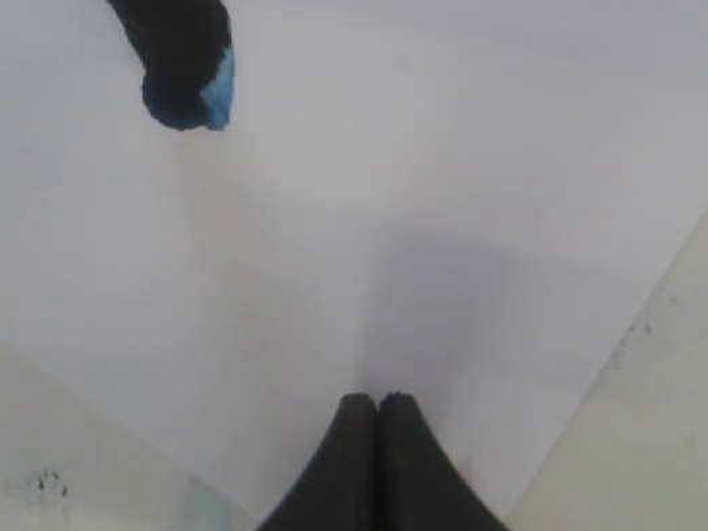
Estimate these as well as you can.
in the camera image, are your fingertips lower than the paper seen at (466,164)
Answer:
Yes
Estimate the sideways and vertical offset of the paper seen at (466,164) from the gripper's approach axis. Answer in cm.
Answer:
Right by 1.8 centimeters; up by 4.3 centimeters
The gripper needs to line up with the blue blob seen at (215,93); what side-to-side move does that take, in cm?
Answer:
Left by 3.2 centimeters
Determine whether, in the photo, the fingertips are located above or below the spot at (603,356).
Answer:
Below
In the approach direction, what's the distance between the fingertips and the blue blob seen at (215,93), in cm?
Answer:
3.6 centimeters
